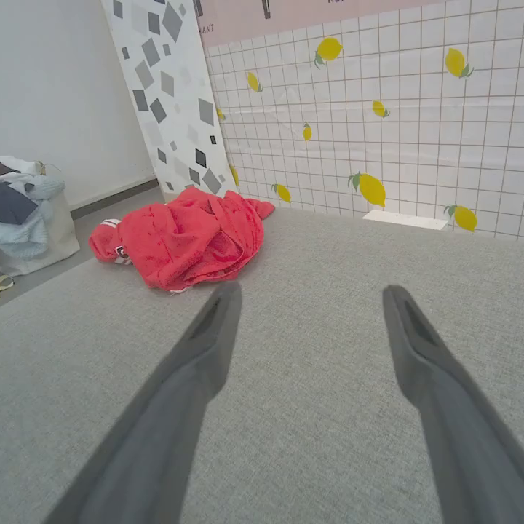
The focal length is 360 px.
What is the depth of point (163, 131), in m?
1.476
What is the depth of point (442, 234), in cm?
40.6
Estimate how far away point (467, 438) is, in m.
0.064
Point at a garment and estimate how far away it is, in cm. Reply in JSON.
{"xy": [191, 239], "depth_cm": 35.9}
